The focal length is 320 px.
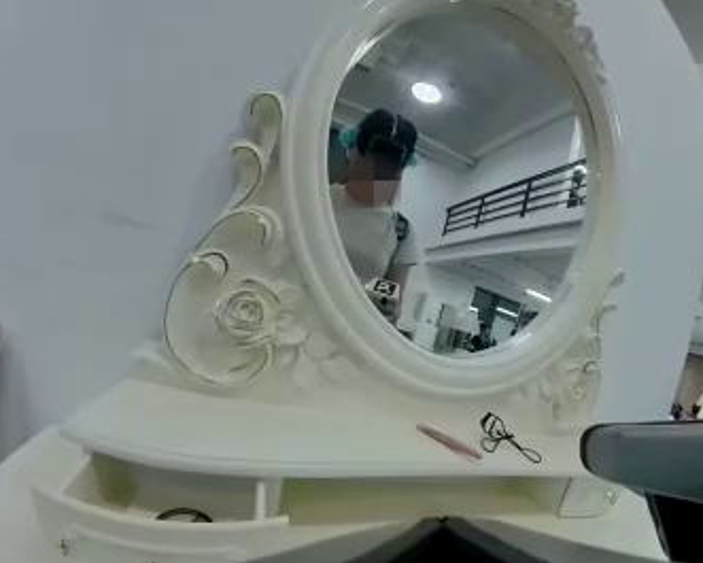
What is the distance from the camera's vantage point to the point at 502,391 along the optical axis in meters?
0.399

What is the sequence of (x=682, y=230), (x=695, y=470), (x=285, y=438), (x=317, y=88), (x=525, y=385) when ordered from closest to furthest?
(x=695, y=470), (x=285, y=438), (x=317, y=88), (x=525, y=385), (x=682, y=230)

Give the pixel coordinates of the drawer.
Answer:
(122, 506)

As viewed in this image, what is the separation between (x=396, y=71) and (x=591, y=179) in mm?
382

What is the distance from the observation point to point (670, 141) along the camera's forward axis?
1.755 feet

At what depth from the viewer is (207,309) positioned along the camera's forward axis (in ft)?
1.113

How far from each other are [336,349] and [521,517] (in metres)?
0.332

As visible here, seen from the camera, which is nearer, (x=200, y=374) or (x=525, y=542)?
(x=525, y=542)

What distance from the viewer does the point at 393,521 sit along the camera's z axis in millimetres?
283

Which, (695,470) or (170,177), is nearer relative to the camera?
(695,470)

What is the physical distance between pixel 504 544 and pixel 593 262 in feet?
1.822

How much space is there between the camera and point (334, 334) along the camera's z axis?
14.25 inches

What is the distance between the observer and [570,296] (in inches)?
17.81

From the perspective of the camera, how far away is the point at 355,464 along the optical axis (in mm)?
247

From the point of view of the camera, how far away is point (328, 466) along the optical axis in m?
0.238

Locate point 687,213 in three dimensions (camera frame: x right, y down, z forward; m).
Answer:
(0.826, -0.241, 0.560)

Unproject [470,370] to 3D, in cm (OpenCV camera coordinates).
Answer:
(15.2, 11.4, 38.5)

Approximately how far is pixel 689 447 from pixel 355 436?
0.294 metres
